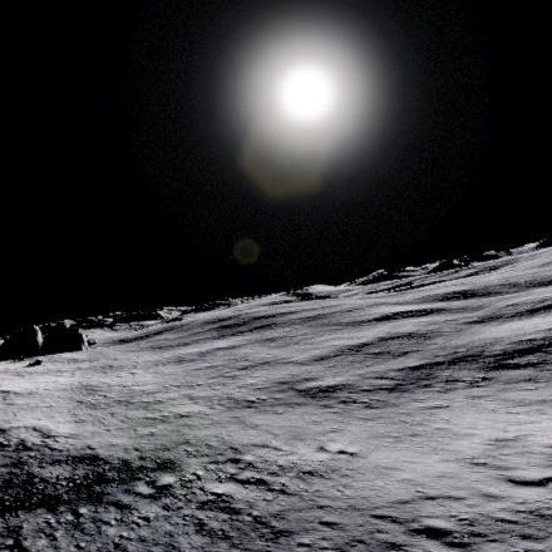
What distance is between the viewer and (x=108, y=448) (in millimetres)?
24947

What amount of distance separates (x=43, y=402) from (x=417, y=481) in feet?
116

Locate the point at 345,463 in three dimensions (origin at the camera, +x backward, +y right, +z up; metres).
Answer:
(-19.43, 3.23, -9.20)

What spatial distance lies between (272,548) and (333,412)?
14.1 meters

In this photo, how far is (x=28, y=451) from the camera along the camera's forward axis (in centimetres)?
2509

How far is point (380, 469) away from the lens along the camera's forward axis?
1837 centimetres

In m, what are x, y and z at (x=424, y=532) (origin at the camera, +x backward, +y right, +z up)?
(-13.51, 4.81, -8.59)

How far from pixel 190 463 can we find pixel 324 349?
3042cm

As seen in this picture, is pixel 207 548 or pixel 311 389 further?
pixel 311 389

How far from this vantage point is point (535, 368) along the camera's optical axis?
29.7 m

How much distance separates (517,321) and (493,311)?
33.4ft

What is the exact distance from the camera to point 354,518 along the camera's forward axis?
1483 cm

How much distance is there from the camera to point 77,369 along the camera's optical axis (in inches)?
2452

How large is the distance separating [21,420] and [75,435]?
23.2 feet

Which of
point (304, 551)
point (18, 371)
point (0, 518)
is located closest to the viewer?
point (304, 551)

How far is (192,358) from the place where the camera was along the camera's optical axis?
62863 millimetres

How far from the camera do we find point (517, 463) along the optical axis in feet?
56.5

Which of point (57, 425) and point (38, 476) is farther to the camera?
point (57, 425)

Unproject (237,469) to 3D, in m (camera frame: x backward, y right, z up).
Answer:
(-20.22, -2.07, -10.21)

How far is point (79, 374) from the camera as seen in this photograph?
55844 mm

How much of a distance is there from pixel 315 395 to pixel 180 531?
1756 cm

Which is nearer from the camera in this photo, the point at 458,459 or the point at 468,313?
the point at 458,459

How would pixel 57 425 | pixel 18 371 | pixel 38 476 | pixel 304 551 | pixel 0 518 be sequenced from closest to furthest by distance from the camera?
pixel 304 551
pixel 0 518
pixel 38 476
pixel 57 425
pixel 18 371
